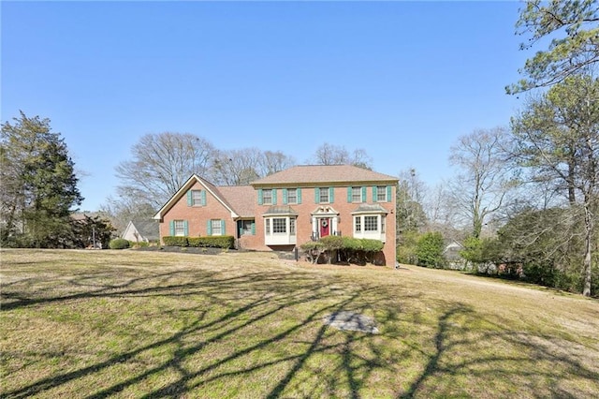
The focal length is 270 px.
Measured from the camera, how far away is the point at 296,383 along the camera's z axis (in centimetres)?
330

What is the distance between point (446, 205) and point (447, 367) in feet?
112

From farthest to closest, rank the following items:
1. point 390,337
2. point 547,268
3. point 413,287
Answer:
point 547,268 > point 413,287 > point 390,337

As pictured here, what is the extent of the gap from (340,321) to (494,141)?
30138 millimetres

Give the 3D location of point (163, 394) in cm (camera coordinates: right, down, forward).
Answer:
(-145, 207, 287)

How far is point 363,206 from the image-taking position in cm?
2078

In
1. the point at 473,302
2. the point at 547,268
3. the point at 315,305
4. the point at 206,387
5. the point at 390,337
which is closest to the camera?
the point at 206,387

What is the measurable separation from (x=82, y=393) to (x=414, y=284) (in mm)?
10434

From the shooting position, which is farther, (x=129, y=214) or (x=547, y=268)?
(x=129, y=214)

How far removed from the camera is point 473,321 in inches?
244

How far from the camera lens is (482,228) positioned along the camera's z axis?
28.8 m

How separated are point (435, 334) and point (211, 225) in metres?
19.7

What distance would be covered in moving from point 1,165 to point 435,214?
1726 inches

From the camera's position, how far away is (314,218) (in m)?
21.3

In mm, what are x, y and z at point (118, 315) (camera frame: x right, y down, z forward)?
(-3071, 1960, 4582)

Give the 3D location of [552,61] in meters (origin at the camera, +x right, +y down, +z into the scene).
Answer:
(7.00, -3.82, 7.47)

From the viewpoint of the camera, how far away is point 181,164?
3309 cm

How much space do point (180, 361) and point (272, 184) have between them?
18289 millimetres

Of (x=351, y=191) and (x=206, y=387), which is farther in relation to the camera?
(x=351, y=191)

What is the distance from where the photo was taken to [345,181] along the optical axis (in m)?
21.0

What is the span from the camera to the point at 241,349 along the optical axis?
3943mm

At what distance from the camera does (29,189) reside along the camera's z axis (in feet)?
61.3

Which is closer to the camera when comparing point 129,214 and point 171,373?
point 171,373
